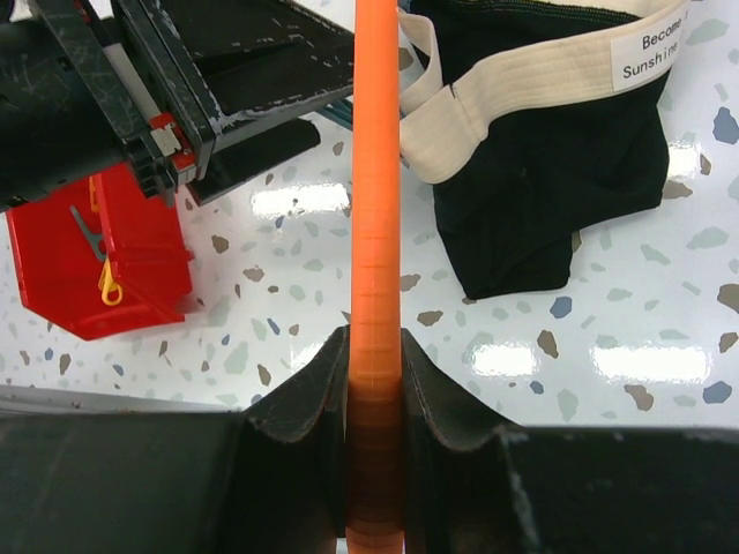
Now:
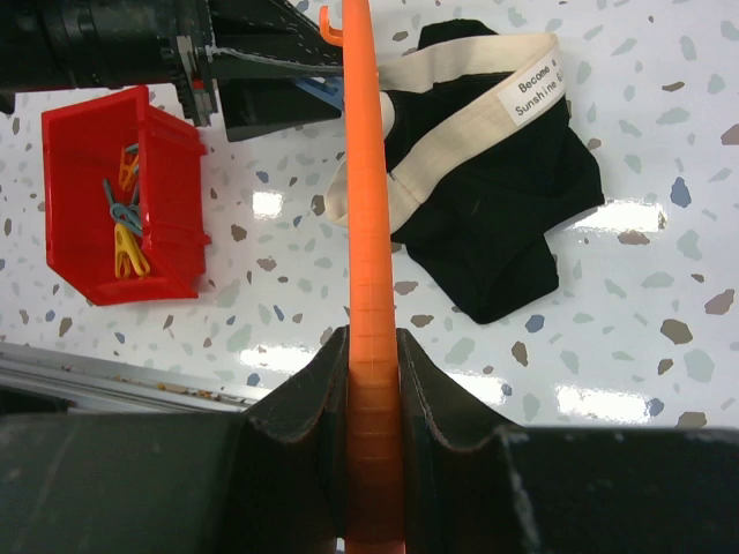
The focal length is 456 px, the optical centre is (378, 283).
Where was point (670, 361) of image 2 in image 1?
[734, 335]
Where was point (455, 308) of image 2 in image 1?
[466, 300]
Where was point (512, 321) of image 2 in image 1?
[533, 307]
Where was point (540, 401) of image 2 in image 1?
[578, 397]
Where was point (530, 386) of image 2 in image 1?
[564, 381]
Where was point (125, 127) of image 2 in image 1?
hidden
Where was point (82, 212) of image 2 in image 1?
[54, 244]
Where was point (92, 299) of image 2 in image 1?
[80, 334]
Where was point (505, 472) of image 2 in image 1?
on the gripper
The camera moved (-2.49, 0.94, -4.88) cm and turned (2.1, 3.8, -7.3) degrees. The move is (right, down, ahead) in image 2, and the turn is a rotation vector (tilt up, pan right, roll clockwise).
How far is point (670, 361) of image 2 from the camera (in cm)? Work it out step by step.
Match in image 1: (734, 335)
Lens distortion: small
With the camera's turn undone = (734, 335) rotated by (-2.1, -3.8, 7.3) degrees = (680, 390)
Disparity in y = 390 − 361 = 29 px
Pixels from centre = 390 − 283 = 107 px
Depth = (focal length × move down − pixels from centre × move ahead) ÷ disparity = (456 × 0.94 − 107 × (-4.88)) ÷ 29 = (428.64 − (-522.16)) ÷ 29 = 950.8 ÷ 29 = 32.8 cm
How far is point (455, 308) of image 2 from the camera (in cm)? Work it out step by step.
Match in image 1: (466, 300)
Lens distortion: small
With the camera's turn undone = (466, 300) rotated by (-2.1, -3.8, 7.3) degrees = (431, 326)
Disparity in x = 431 − 455 = -24 px
Pixels from centre = 431 − 378 = 53 px
Depth = (focal length × move right − pixels from centre × move ahead) ÷ disparity = (456 × (-2.49) − 53 × (-4.88)) ÷ (-24) = (-1135.44 − (-258.64)) ÷ (-24) = -876.8 ÷ (-24) = 36.5 cm
